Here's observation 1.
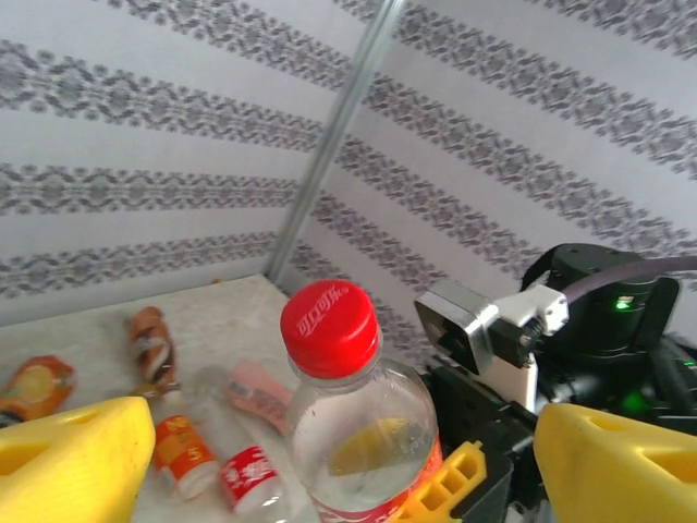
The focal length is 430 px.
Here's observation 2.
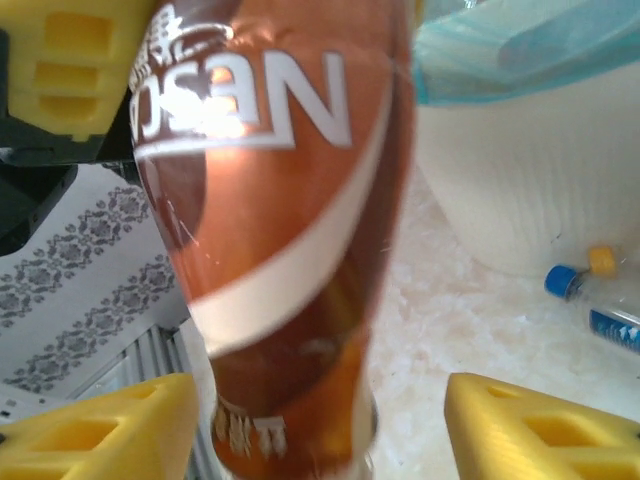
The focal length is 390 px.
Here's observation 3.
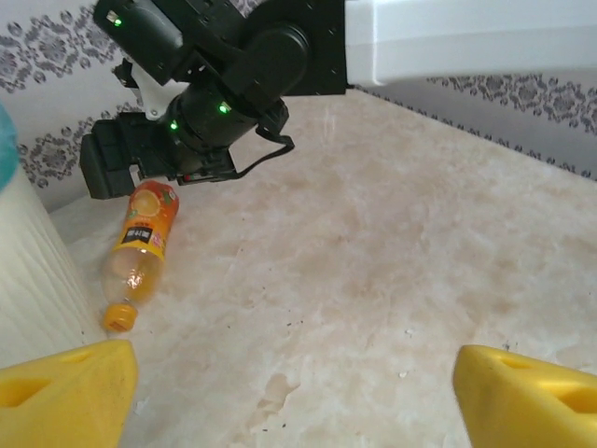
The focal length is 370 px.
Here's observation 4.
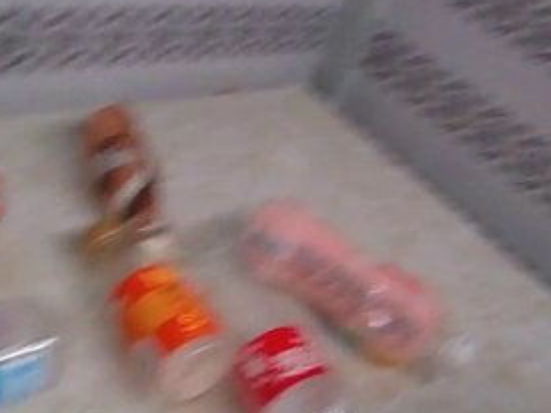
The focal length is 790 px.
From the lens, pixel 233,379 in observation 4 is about 22 inches away.
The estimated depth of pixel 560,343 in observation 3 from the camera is 15 inches.
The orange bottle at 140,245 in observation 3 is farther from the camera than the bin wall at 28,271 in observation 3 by 6 inches.
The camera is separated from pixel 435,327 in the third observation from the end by 18 inches.
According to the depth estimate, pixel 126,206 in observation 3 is 22 inches from the camera.
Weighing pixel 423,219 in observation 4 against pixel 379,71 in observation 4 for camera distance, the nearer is pixel 423,219 in observation 4.
